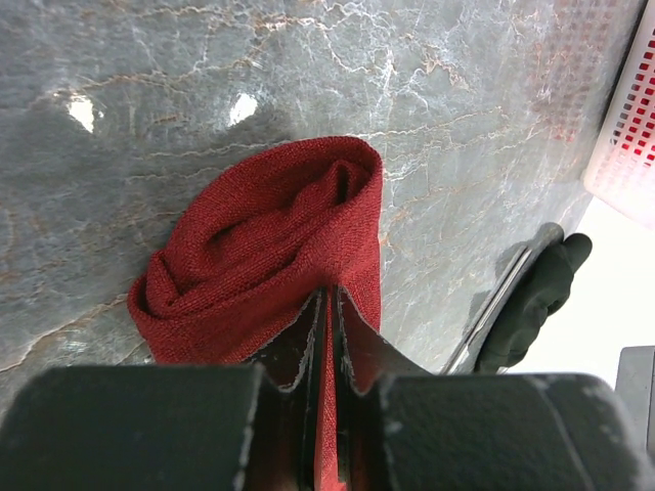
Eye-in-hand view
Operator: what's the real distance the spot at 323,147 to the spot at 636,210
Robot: 48.8 centimeters
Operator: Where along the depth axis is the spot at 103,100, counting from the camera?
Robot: 8.6 centimeters
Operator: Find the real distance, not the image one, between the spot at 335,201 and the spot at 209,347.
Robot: 6.3 centimeters
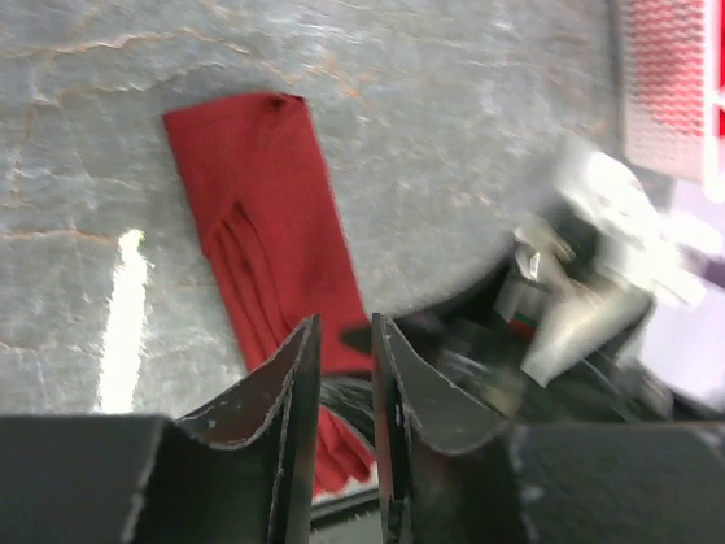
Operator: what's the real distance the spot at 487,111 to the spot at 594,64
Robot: 19.9 centimeters
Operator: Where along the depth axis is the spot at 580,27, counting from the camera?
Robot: 51.7 centimeters
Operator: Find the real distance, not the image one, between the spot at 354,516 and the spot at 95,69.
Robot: 36.6 centimeters
